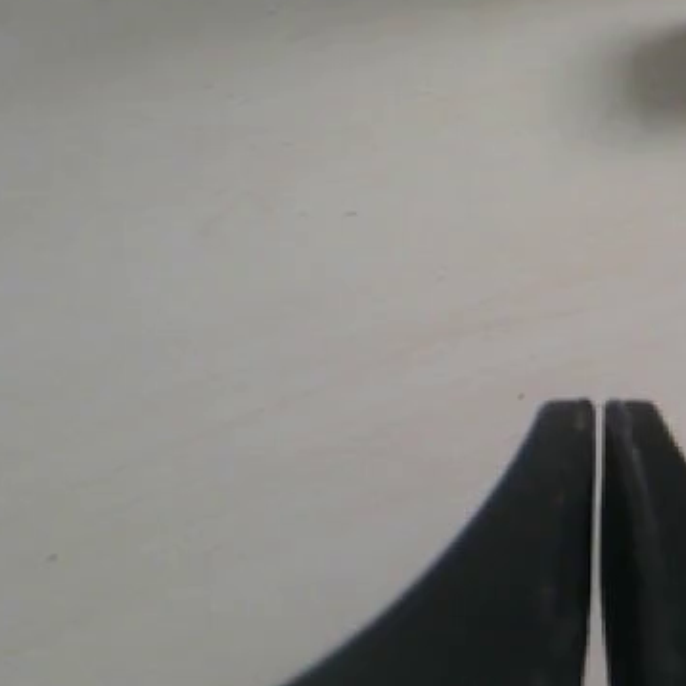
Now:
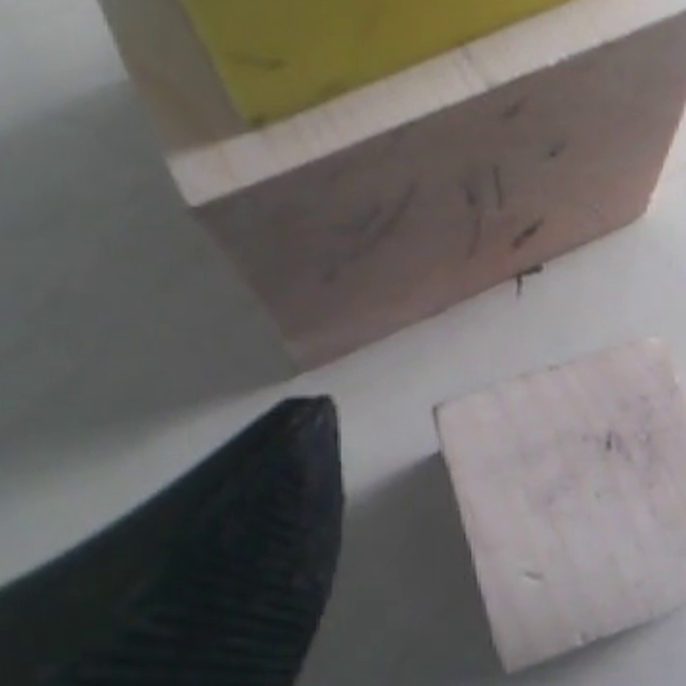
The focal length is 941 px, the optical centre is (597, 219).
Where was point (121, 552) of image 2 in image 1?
on the gripper
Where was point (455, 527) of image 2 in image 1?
out of view
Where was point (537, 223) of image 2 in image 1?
out of view
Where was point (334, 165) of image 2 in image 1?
out of view
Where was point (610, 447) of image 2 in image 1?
out of view
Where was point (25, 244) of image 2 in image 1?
out of view
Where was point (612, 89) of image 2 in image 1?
out of view
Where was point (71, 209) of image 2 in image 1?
out of view
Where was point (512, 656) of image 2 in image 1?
out of view
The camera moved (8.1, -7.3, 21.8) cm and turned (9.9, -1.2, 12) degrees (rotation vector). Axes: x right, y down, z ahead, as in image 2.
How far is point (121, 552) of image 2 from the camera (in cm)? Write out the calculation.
Same point in image 1: it moves with the camera, so can't triangulate
Depth ≈ 7.9 cm
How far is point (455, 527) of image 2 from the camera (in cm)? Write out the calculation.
Same point in image 1: out of view, so can't triangulate
Depth ≈ 17.5 cm
